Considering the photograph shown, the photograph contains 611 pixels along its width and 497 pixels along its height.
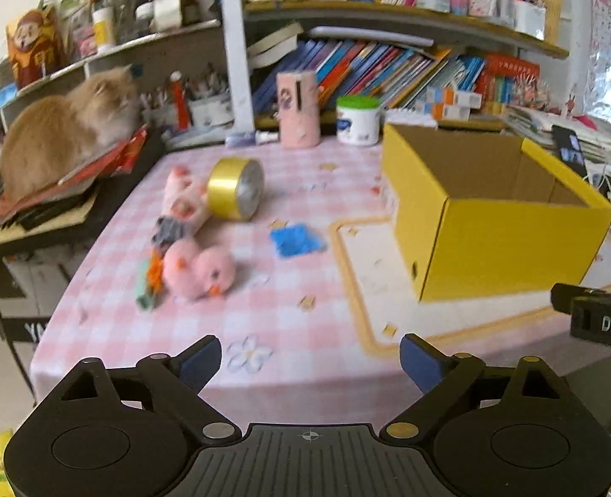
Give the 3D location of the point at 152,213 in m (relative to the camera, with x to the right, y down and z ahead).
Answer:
(-0.250, -0.058, 0.469)

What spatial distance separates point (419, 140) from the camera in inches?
15.75

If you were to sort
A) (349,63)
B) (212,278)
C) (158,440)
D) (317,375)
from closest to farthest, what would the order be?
(158,440) < (317,375) < (212,278) < (349,63)

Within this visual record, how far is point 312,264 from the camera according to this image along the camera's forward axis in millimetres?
352

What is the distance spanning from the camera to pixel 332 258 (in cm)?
35.8

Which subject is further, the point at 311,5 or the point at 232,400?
the point at 311,5

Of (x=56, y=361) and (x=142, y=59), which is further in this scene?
(x=142, y=59)

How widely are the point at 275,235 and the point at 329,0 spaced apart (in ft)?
1.902

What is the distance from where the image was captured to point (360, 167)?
0.553m

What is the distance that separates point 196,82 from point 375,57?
508 mm

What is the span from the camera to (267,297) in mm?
316

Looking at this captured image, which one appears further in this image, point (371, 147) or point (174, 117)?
point (174, 117)

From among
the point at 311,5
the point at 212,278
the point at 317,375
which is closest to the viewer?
the point at 317,375

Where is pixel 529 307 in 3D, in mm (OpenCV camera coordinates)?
(245, 62, 276)

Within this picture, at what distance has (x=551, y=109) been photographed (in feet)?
2.268

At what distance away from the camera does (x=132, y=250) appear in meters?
0.393

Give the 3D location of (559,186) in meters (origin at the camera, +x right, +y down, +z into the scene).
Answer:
(0.343, -0.089, 0.318)

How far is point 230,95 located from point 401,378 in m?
0.816

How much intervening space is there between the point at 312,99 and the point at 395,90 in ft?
0.930

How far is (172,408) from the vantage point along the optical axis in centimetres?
6.5

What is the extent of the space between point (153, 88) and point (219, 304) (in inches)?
34.22

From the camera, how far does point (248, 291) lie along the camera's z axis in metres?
0.323

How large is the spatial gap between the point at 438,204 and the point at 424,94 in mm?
647
